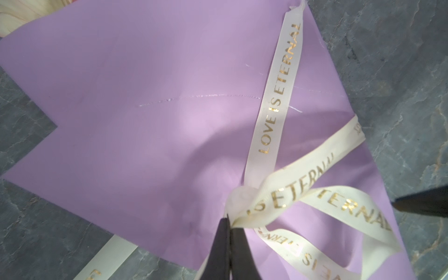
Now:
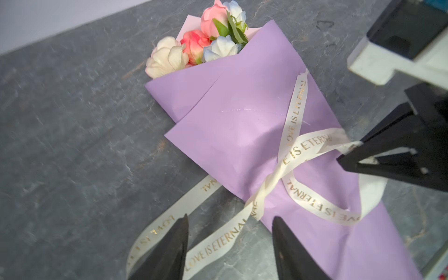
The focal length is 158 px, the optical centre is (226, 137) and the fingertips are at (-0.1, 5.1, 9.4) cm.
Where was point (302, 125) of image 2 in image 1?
[289, 114]
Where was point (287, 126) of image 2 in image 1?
[262, 118]
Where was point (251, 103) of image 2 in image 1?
[196, 81]
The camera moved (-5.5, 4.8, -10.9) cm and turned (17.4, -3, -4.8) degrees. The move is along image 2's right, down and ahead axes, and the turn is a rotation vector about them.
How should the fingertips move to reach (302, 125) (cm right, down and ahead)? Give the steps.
Same point in image 1: (289, 114)
Lens distortion: small
Without the rotation = (289, 114) rotated by (-17.4, 3, 4.8) degrees = (299, 168)
Disparity in y = 168 − 125 = 43 px
Pixels from centre = 168 − 137 = 31 px
Depth = (focal length × move down − pixels from centre × move ahead) / disparity = (158 × 4.8 − 31 × (-10.9)) / 43 = (758.4 − (-337.9)) / 43 = 1096.3 / 43 = 25.5 cm
Right of the camera = (x − centre x) × depth / focal length = (302 − 226) × 25.5 / 158 = 12.3 cm
Down from the camera = (y − centre y) × depth / focal length = (125 − 137) × 25.5 / 158 = -1.9 cm
Offset = (right, down, depth) − fingertips = (12.3, -1.9, 25.5) − (-0.1, 5.1, 9.4) = (12.4, -7.0, 16.1) cm
Is that point where the fingertips would close? no
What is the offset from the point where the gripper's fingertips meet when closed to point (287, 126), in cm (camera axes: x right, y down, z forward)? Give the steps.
Same point in image 1: (262, 118)
Lens distortion: small
Without the rotation = (262, 118) rotated by (-17.4, 3, 4.8) degrees = (271, 170)
Disparity in y = 170 − 126 = 44 px
Pixels from centre = 170 − 137 = 33 px
Depth = (focal length × move down − pixels from centre × move ahead) / disparity = (158 × 4.8 − 33 × (-10.9)) / 44 = (758.4 − (-359.7)) / 44 = 1118.1 / 44 = 25.4 cm
Right of the camera = (x − centre x) × depth / focal length = (287 − 226) × 25.4 / 158 = 9.8 cm
Down from the camera = (y − centre y) × depth / focal length = (126 − 137) × 25.4 / 158 = -1.8 cm
Offset = (right, down, depth) − fingertips = (9.8, -1.8, 25.4) − (-0.1, 5.1, 9.4) = (9.9, -6.9, 16.0) cm
Is that point where the fingertips would close? no
